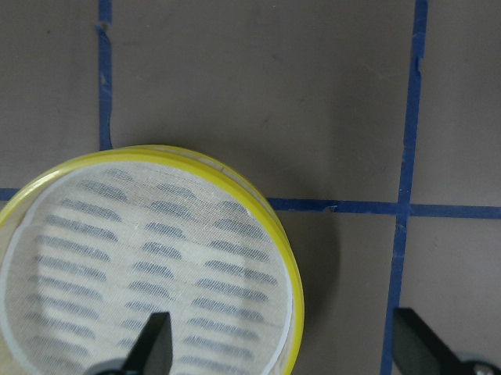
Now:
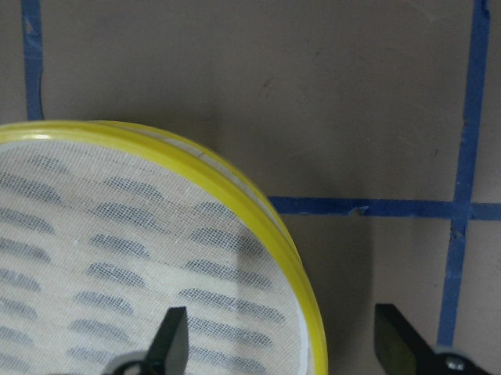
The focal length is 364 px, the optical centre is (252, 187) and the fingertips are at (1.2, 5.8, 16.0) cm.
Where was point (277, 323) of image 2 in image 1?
[272, 284]
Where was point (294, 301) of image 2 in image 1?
[283, 269]
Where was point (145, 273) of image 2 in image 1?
[183, 249]
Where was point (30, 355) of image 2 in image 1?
[100, 307]
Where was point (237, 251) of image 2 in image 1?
[245, 235]
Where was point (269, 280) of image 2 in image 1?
[267, 254]
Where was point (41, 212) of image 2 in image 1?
[113, 206]
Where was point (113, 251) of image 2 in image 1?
[161, 234]
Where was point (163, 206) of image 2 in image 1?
[196, 203]
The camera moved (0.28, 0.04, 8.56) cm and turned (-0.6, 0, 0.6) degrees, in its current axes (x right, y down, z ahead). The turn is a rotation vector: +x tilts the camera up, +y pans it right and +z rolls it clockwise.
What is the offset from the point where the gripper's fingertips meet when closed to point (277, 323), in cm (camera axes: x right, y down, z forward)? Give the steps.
Same point in image 1: (272, 284)
Lens distortion: small
With the camera's turn undone = (272, 284) rotated by (0.6, 0, -0.6) degrees = (273, 280)
Shift in y = 280 − 323 = -43 px
Pixels from centre = 280 − 187 = 93 px
Depth = (focal length × move down − pixels from centre × move ahead) ÷ shift = (364 × 0.04 − 93 × 8.56) ÷ (-43) = (14.56 − 796.08) ÷ (-43) = -781.52 ÷ (-43) = 18.2 cm
Right of the camera = (x − centre x) × depth ÷ focal length = (277 − 252) × 18.2 ÷ 364 = 1.2 cm
Down from the camera = (y − centre y) × depth ÷ focal length = (323 − 187) × 18.2 ÷ 364 = 6.8 cm
Offset = (right, down, depth) − fingertips = (1.2, 6.8, 18.2) − (1.2, 5.8, 16.0) = (0.0, 1.0, 2.2) cm
Between the fingers? no
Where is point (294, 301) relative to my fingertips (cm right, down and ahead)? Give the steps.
Same point in image 1: (283, 269)
Lens distortion: small
With the camera's turn undone = (283, 269) rotated by (0.6, 0, -0.6) degrees = (284, 265)
Shift in y = 265 − 301 = -36 px
Pixels from centre = 265 − 187 = 78 px
Depth = (focal length × move down − pixels from centre × move ahead) ÷ shift = (364 × 0.04 − 78 × 8.56) ÷ (-36) = (14.56 − 667.68) ÷ (-36) = -653.12 ÷ (-36) = 18.1 cm
Right of the camera = (x − centre x) × depth ÷ focal length = (294 − 252) × 18.1 ÷ 364 = 2.1 cm
Down from the camera = (y − centre y) × depth ÷ focal length = (301 − 187) × 18.1 ÷ 364 = 5.7 cm
Offset = (right, down, depth) − fingertips = (2.1, 5.7, 18.1) − (1.2, 5.8, 16.0) = (0.9, -0.1, 2.1) cm
Between the fingers? no
